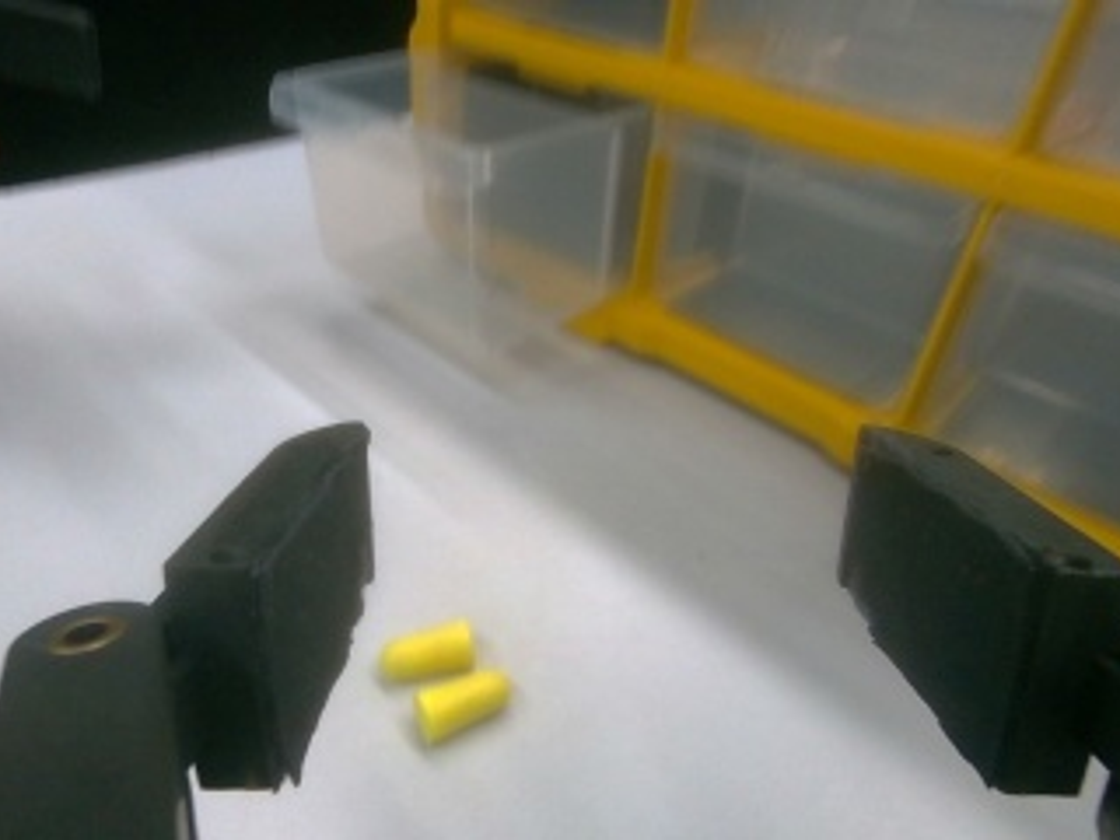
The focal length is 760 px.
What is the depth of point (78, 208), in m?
0.438
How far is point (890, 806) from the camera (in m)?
0.186
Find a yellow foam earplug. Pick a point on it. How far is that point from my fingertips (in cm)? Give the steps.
Where the fingertips would meet: pixel (598, 464), depth ≈ 11.2 cm
Yellow foam earplug: pixel (463, 701), depth ≈ 19.0 cm
Forward = object depth - fingertip depth = 19.0 - 11.2 = 7.8 cm
Right of the fingertips ≈ -2.7 cm
Down from the fingertips ≈ 6.4 cm
Distance = √(forward² + right² + down²) = √(7.8² + (-2.7)² + 6.4²) = 10.4 cm
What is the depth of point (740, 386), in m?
0.303
